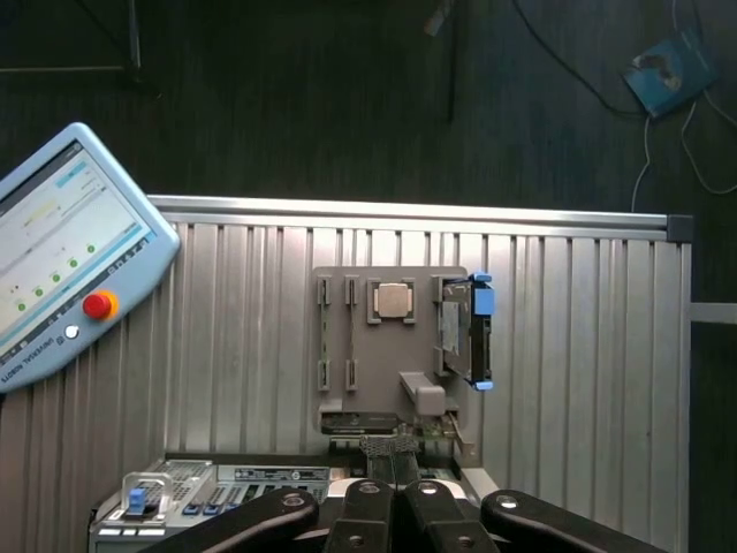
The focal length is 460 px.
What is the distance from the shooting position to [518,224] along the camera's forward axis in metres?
0.628

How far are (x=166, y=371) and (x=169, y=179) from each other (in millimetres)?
1006

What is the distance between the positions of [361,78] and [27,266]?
120.2 centimetres

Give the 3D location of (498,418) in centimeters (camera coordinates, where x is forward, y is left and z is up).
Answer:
(61.8, -17.8, -18.7)

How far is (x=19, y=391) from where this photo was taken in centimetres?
58.5

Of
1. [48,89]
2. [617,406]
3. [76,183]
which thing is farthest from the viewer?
[48,89]

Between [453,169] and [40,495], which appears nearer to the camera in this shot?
[40,495]

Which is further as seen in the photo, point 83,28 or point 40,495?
point 83,28

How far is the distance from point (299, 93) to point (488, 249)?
1091mm

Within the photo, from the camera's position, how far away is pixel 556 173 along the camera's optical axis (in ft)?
4.952

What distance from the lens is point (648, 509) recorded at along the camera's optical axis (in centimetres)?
62.7

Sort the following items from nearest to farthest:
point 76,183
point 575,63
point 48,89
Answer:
1. point 76,183
2. point 48,89
3. point 575,63

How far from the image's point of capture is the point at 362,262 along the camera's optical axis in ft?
2.016

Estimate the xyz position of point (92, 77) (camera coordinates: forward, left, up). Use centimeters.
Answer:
(143.4, 87.9, 65.3)

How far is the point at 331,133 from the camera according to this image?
1468 millimetres

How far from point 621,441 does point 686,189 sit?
1.297m

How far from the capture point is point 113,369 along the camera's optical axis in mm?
592

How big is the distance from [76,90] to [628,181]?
1835 mm

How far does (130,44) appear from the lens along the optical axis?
4.324 feet

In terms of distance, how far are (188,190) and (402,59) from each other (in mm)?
823

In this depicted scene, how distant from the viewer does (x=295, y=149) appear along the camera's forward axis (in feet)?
4.777

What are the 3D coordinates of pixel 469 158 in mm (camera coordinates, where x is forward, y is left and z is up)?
(1492, -335, 407)
